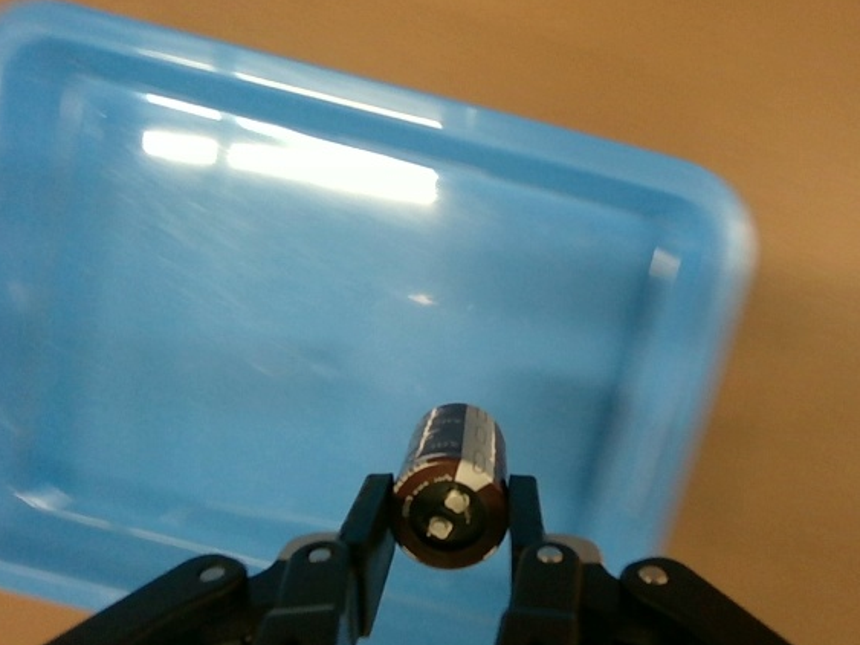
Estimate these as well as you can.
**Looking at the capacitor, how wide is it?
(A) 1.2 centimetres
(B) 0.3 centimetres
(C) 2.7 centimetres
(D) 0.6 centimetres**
(C) 2.7 centimetres

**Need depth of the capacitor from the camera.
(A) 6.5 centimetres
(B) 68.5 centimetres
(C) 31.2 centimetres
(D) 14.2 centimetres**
(D) 14.2 centimetres

